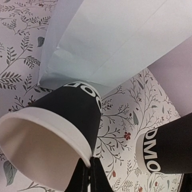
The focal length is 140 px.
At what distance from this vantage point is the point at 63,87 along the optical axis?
0.141 meters

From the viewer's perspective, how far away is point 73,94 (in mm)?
128

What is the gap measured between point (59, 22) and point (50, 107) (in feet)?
0.345

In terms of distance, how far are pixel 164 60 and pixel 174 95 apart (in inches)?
5.66

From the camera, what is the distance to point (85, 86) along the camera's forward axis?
0.158 metres

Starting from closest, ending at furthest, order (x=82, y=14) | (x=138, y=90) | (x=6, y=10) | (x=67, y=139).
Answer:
(x=67, y=139), (x=82, y=14), (x=6, y=10), (x=138, y=90)

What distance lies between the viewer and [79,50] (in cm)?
13.4

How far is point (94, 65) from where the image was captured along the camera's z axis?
15.7 cm

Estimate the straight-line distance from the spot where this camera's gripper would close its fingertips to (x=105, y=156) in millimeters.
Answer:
127

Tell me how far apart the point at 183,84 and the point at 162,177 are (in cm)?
32.8

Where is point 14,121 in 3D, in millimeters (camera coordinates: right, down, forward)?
(-68, 22, 100)

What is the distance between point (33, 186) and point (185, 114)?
0.571 m

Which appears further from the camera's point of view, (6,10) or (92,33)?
(6,10)

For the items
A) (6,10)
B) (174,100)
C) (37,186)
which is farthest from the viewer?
(174,100)

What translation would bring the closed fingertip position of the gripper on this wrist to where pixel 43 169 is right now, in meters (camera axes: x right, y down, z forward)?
(-0.047, 0.023, 0.021)

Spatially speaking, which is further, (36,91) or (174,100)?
(174,100)

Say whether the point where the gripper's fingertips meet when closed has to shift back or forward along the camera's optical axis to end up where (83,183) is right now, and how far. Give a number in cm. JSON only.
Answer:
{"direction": "back", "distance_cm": 3.3}

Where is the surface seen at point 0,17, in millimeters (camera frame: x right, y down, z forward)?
(-194, -162, 199)

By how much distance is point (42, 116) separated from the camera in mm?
81

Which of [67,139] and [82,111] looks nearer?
[67,139]

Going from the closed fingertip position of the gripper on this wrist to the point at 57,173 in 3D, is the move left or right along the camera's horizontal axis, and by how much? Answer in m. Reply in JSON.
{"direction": "left", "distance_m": 0.031}

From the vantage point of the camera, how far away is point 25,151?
0.114 meters

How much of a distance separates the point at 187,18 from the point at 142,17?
48mm

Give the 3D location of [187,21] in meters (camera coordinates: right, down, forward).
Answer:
(0.091, -0.072, 0.099)

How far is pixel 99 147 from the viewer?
0.690ft

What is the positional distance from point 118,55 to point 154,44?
0.135ft

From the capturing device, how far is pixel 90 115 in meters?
0.119
